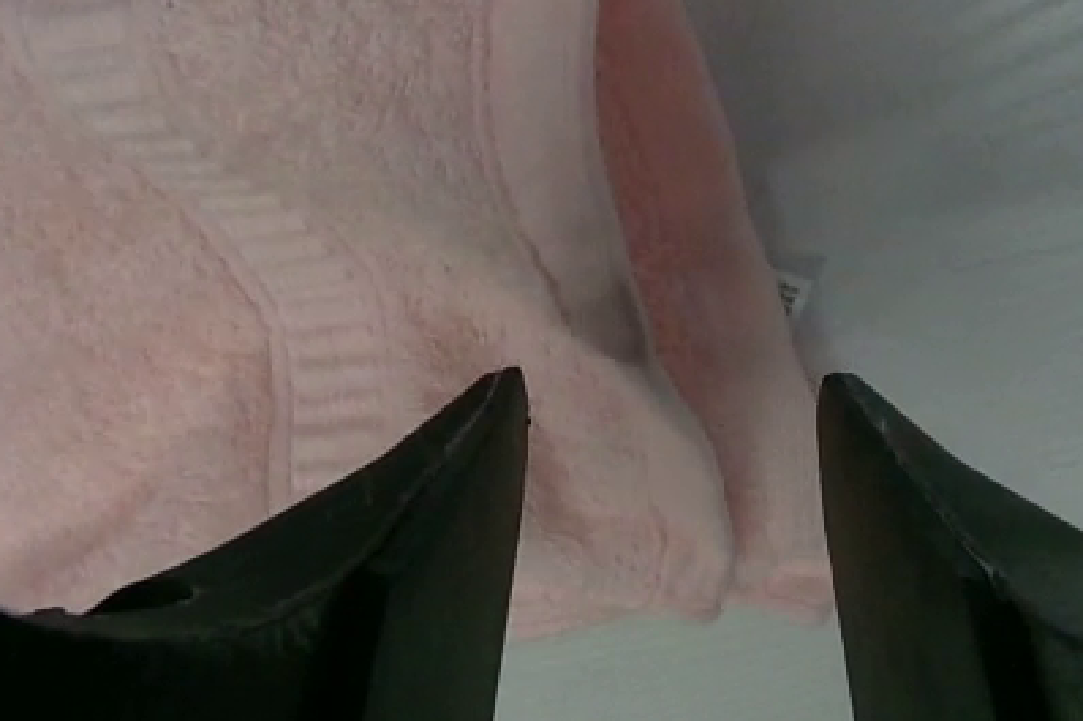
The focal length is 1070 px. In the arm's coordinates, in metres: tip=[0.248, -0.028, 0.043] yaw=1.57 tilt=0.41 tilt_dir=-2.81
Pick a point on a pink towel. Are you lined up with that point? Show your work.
Pink towel: at (178, 208)
Spot straight below the gripper: (698, 288)
Gap right in the image ~ -0.094 m
Gap up in the image ~ 0.006 m
Image right, in the arm's axes = (cos(yaw), sin(yaw)) = (cos(1.57), sin(1.57)) = (0.001, 1.000)
Image up, in the arm's axes = (-sin(yaw), cos(yaw)) = (-1.000, 0.001)
Move = gap right * image right + gap up * image up = -0.094 * (0.001, 1.000) + 0.006 * (-1.000, 0.001) = (-0.006, -0.094) m
New position = tip + move = (0.248, -0.028) + (-0.006, -0.094) = (0.242, -0.122) m
Distance to move = sqrt((-0.006)**2 + (-0.094)**2) = 0.094 m
Lined up (within 0.02 m)? 0.094 >= 0.02, so no
